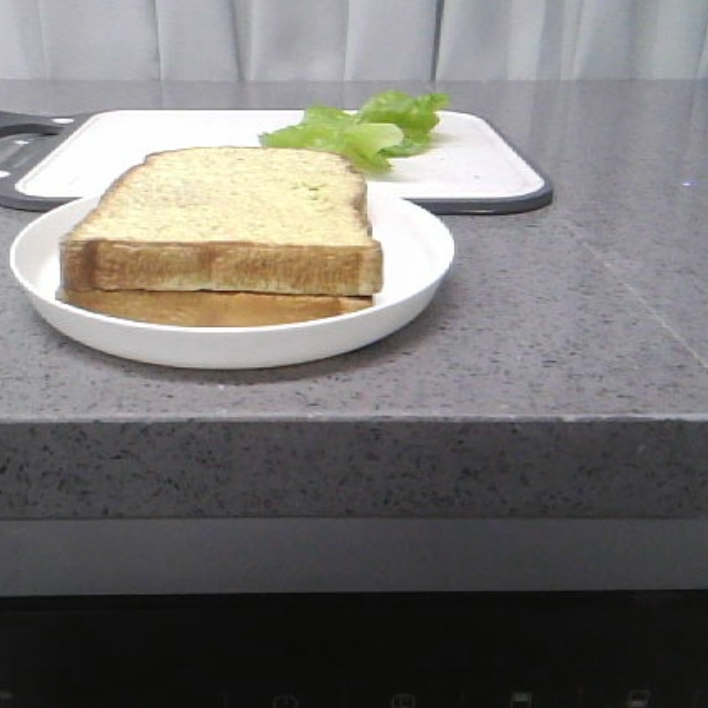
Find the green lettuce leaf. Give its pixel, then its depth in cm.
(401, 122), 53.7 cm
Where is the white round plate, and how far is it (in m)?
(416, 251), 0.372 m
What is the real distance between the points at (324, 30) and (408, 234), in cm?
52.6
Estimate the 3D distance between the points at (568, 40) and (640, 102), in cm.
10.7
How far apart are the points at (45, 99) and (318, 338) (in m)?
0.674
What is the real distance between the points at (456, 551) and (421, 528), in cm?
1.8
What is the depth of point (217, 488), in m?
0.270
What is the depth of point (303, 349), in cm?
27.5
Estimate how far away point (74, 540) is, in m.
0.301
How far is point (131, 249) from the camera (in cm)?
28.9
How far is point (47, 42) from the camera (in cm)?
83.2
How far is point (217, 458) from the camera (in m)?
0.265
